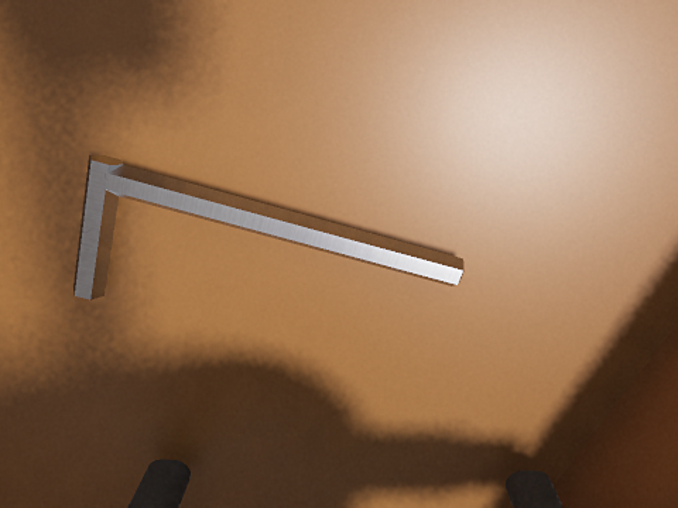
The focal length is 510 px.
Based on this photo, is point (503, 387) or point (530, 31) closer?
point (530, 31)

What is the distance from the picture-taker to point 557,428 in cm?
13.6

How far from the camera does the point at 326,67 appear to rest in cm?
10.4

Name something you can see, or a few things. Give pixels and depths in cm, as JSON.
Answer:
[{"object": "tray", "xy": [317, 357], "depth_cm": 12.8}, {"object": "hex key", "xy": [235, 213], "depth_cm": 10.8}]

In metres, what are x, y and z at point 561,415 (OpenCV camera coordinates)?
(0.059, 0.043, 0.135)

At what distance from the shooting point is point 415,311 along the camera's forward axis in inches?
4.87

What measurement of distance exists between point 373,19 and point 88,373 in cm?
10.9

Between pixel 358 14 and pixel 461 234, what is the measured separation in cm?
5.2

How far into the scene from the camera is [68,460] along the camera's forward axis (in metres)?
0.139

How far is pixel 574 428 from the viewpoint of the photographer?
13.6cm

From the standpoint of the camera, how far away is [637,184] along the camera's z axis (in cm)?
11.3

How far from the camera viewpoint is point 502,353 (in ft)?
0.420

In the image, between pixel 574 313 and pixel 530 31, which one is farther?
pixel 574 313

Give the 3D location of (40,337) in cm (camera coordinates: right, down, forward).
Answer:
(-7.4, 2.1, 12.6)

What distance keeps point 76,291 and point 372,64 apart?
0.082m

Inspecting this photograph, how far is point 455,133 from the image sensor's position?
10.9 cm

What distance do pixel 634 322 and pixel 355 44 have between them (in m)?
0.095
